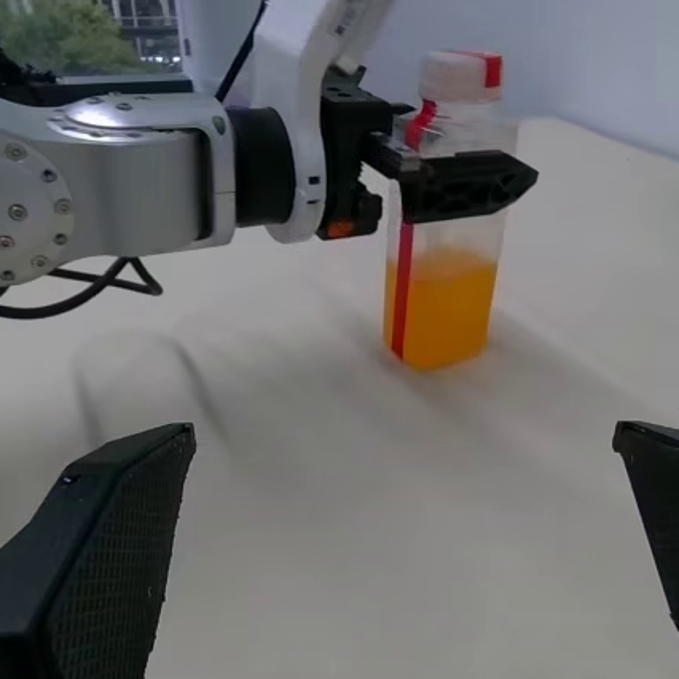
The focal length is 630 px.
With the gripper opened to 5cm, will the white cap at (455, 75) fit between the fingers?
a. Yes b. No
a
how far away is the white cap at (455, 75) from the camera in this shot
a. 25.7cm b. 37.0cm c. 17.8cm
a
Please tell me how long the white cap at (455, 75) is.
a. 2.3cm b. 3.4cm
b
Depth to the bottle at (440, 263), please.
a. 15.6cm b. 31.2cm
b
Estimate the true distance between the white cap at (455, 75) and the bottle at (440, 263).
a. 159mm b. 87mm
b
